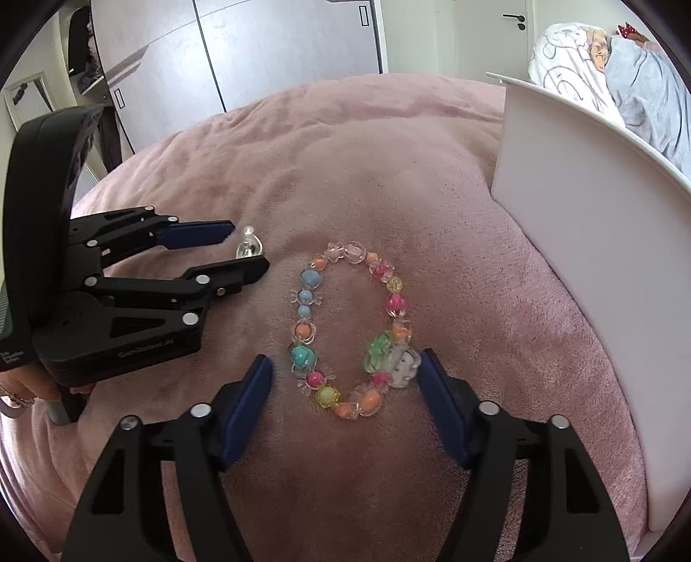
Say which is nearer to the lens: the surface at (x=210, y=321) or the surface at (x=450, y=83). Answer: The surface at (x=210, y=321)
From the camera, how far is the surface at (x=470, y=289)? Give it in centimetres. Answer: 11.9 centimeters
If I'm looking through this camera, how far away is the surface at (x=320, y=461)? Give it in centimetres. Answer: 8.4 centimeters
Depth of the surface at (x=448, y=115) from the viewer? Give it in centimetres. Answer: 27.0 centimeters
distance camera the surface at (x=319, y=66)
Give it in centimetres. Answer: 106.3 centimeters
